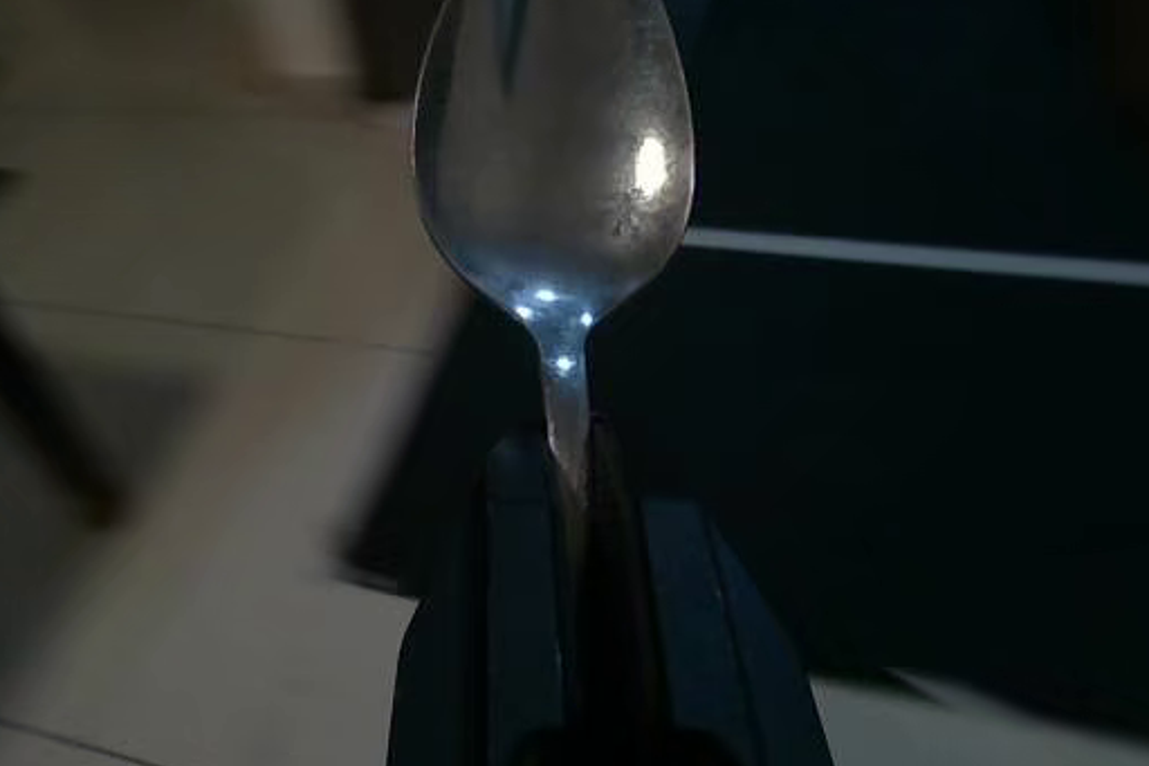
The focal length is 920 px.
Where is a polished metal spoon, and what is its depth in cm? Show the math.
Position in the image: (553, 120)
Opposite edges: (420, 203), (690, 203)
Apparent span = 690 - 420 = 270 px
True span: about 4.0 cm
Depth = focal length * true span / apparent span = 920 * 4.0 / 270 = 13.6 cm
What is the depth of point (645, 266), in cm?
12.6
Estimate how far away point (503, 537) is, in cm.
8.4
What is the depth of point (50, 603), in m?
0.968
